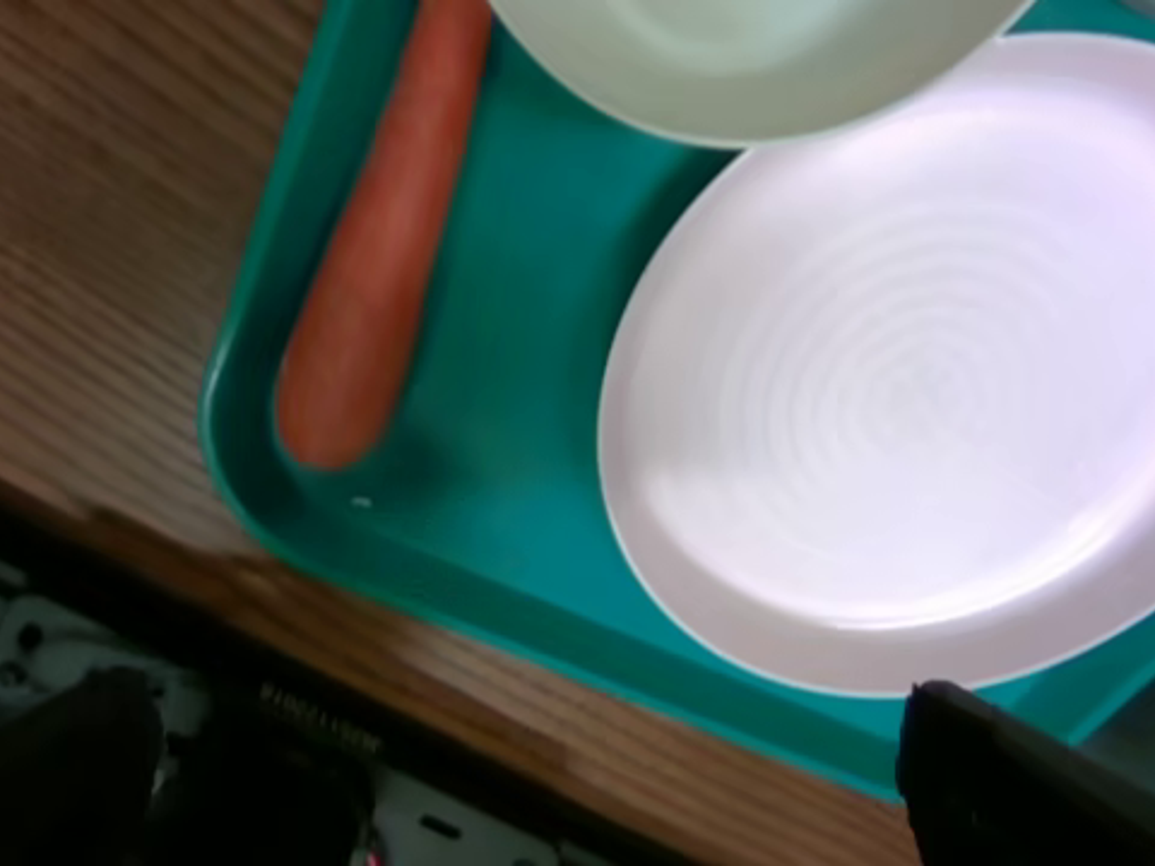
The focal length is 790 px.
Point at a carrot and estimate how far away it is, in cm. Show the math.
Pixel: (362, 316)
Opposite edges: (341, 215), (437, 247)
Size in the image = √((437 − 341)² + (247 − 215)²) = 101 px
Physical size ≈ 2.5 cm
Depth = focal length × physical size / size in the image = 790 × 2.5 / 101 = 19.6 cm
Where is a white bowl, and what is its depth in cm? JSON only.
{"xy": [730, 73], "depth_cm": 17.4}
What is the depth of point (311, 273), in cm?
21.0
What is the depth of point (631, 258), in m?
0.208
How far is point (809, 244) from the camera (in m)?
0.202
